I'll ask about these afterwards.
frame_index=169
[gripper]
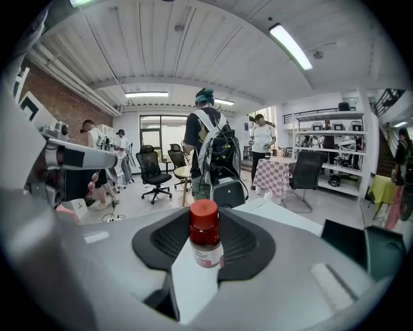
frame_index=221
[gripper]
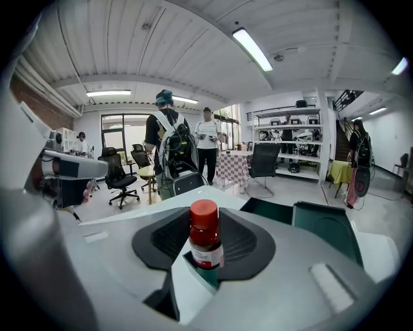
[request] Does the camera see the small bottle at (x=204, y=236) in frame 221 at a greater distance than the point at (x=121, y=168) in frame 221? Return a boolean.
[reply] False
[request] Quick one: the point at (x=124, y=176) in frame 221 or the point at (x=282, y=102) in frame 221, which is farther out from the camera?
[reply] The point at (x=282, y=102) in frame 221.
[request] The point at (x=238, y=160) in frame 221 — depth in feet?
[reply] Around 5.7 feet.
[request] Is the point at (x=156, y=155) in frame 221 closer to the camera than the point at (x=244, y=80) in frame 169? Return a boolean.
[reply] True
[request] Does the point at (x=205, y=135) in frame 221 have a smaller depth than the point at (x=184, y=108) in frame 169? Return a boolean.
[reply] True
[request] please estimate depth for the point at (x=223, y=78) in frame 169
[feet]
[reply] Around 7.0 feet.
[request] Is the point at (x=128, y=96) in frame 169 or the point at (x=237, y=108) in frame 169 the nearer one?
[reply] The point at (x=128, y=96) in frame 169.
